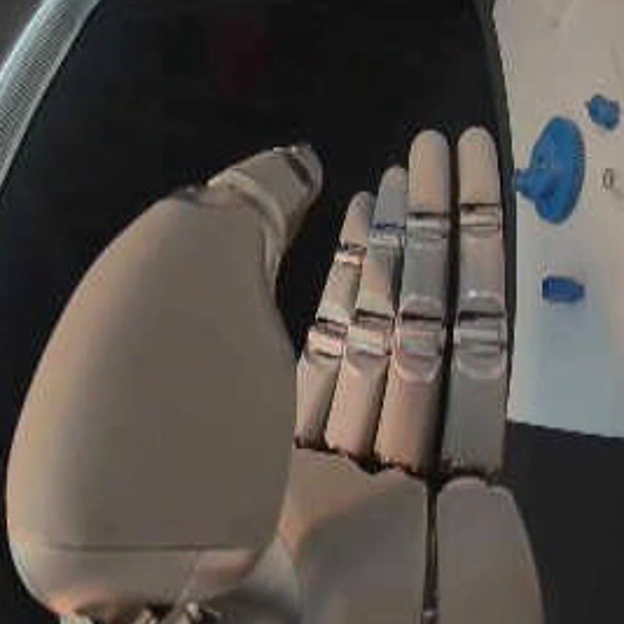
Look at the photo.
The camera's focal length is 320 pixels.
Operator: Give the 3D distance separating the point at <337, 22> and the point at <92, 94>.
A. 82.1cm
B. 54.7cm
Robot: A.
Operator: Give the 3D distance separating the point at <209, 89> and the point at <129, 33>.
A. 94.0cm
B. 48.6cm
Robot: B.
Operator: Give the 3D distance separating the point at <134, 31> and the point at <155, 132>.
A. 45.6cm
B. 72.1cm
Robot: A.
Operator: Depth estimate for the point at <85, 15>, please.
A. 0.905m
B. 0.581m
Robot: A.
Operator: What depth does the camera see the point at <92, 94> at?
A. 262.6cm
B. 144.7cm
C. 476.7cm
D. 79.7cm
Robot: D.
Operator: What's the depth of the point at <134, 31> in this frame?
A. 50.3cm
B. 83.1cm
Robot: B.
